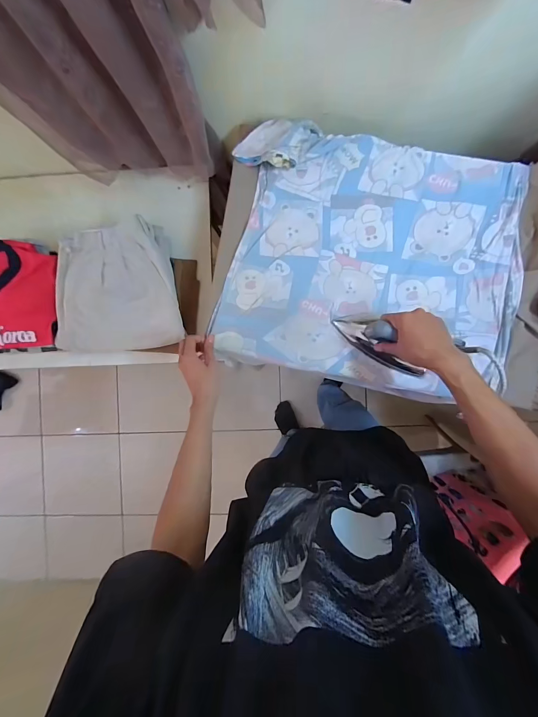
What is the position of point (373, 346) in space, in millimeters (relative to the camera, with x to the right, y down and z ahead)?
(205, -23, 603)

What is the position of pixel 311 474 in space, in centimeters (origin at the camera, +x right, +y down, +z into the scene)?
(6.4, 17.6, 46.6)

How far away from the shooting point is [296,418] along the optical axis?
4.952 feet

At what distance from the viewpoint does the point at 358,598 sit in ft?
0.789

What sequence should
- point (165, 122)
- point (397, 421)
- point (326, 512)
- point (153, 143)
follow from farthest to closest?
point (397, 421) > point (153, 143) > point (165, 122) > point (326, 512)

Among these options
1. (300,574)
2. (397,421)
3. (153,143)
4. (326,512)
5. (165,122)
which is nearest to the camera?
(300,574)

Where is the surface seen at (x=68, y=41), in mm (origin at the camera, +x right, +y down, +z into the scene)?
(-284, -448, 434)

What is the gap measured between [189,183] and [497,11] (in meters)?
0.719

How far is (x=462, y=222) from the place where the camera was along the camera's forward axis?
0.606 meters

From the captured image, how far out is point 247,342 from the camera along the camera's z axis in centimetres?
63.0

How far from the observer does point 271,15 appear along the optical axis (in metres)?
0.683

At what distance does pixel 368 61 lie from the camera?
2.471ft

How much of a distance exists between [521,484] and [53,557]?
2.075 metres

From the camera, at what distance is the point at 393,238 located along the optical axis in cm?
62.4

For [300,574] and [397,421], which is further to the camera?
[397,421]

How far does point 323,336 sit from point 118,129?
57.0 centimetres

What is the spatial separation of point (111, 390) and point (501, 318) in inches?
62.88

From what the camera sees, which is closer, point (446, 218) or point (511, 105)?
point (446, 218)

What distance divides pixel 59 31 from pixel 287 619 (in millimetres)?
734

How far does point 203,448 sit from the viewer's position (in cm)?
52.0

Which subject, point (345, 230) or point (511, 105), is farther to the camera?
point (511, 105)

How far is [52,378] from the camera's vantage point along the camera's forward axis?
4.978 feet

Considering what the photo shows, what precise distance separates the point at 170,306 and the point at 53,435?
1366mm
